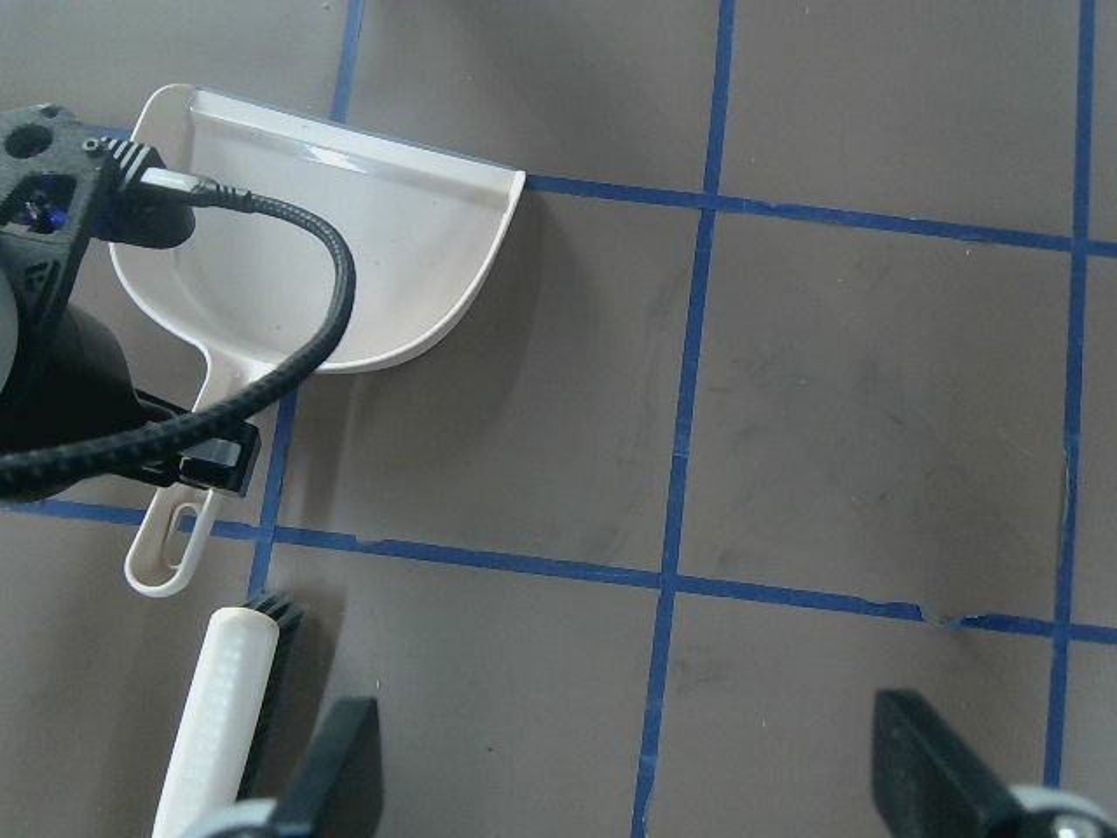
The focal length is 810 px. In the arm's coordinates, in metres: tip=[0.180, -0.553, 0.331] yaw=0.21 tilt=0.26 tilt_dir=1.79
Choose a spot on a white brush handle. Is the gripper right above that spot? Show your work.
White brush handle: pixel (238, 650)
Going straight down, the gripper lands at: (587, 609)
Gap right in the picture ≈ -0.186 m
Gap up in the picture ≈ -0.015 m
Picture right, in the arm's axes = (cos(yaw), sin(yaw)) = (cos(0.21), sin(0.21)) = (0.978, 0.208)
Picture up, in the arm's axes = (-sin(yaw), cos(yaw)) = (-0.208, 0.978)
Move = gap right × picture right + gap up × picture up = -0.186 × (0.978, 0.208) + (-0.015) × (-0.208, 0.978) = (-0.179, -0.053) m
Goal = tip + move = (0.180, -0.553) + (-0.179, -0.053) = (0.001, -0.606) m
Distance to move = √((-0.179)² + (-0.053)²) = 0.187 m
Lined up (within 0.02 m)? 0.187 ≥ 0.02, so no
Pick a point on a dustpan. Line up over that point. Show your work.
Dustpan: pixel (421, 213)
Going straight down, the gripper lands at: (587, 609)
Gap right in the picture ≈ -0.100 m
Gap up in the picture ≈ 0.243 m
Picture right, in the arm's axes = (cos(yaw), sin(yaw)) = (cos(0.21), sin(0.21)) = (0.978, 0.208)
Picture up, in the arm's axes = (-sin(yaw), cos(yaw)) = (-0.208, 0.978)
Move = gap right × picture right + gap up × picture up = -0.100 × (0.978, 0.208) + 0.243 × (-0.208, 0.978) = (-0.148, 0.217) m
Goal = tip + move = (0.180, -0.553) + (-0.148, 0.217) = (0.032, -0.336) m
Distance to move = √((-0.148)² + 0.217²) = 0.263 m
Lined up to begin with (within 0.02 m)? 0.263 ≥ 0.02, so no
